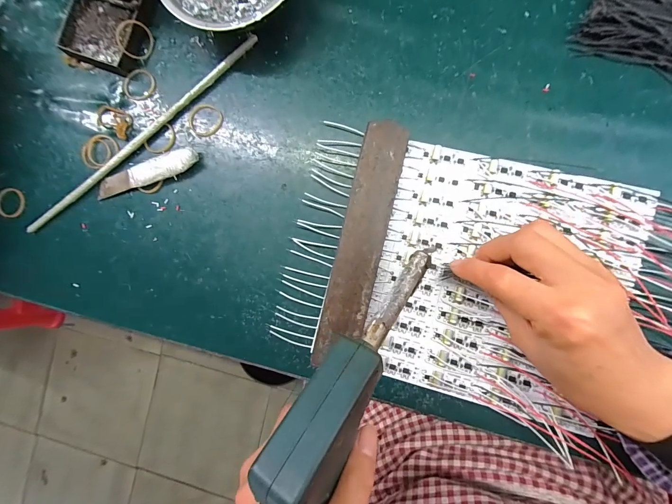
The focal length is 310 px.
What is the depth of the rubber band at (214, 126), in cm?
27.5
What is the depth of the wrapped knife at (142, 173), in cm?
27.4
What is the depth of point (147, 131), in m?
0.27
